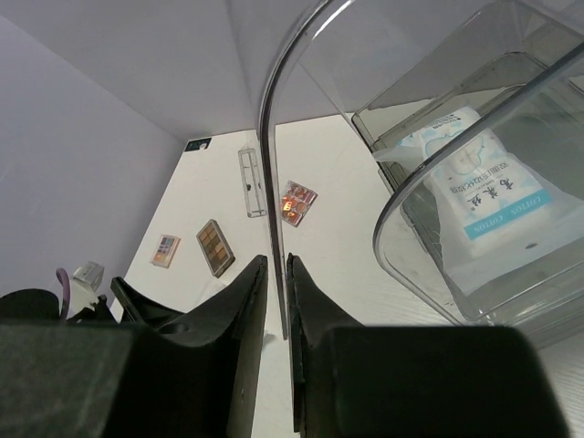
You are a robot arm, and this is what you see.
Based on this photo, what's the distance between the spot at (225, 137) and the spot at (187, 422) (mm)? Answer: 860 mm
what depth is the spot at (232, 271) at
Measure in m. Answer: 0.643 m
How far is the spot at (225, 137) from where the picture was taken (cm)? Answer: 86.3 cm
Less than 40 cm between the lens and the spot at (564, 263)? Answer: yes
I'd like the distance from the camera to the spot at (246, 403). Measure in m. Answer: 0.089 m
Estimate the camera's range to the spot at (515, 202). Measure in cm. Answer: 25.3 cm
